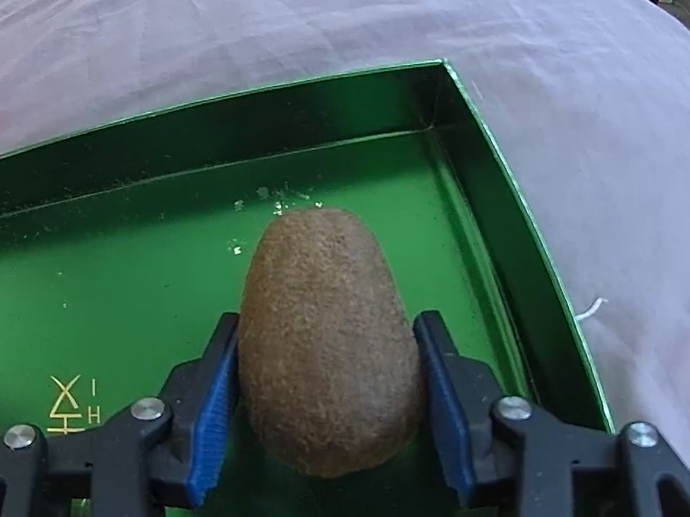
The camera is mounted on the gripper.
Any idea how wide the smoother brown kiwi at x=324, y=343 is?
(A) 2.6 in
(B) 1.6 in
B
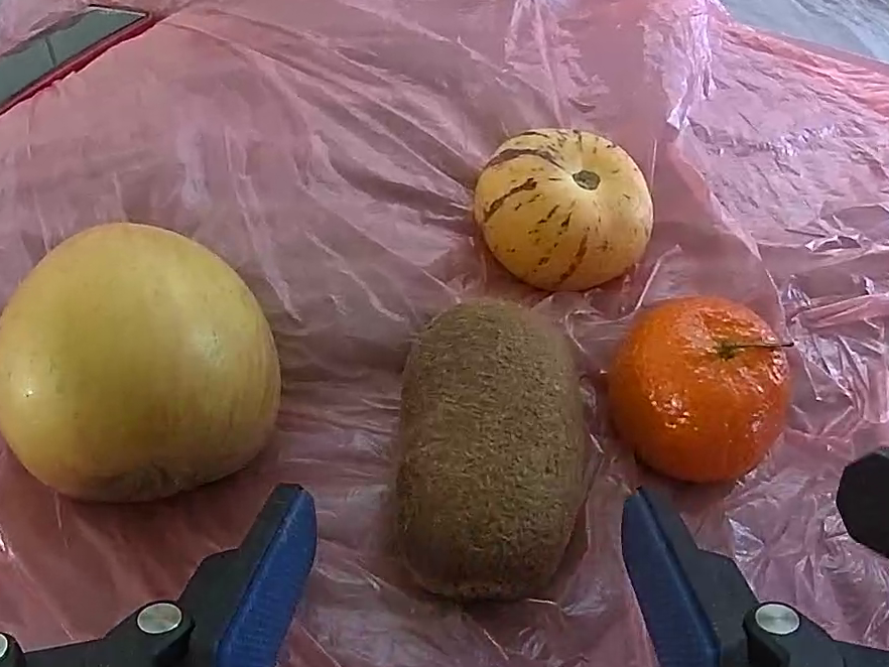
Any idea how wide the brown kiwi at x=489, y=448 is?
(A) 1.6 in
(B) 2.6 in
A
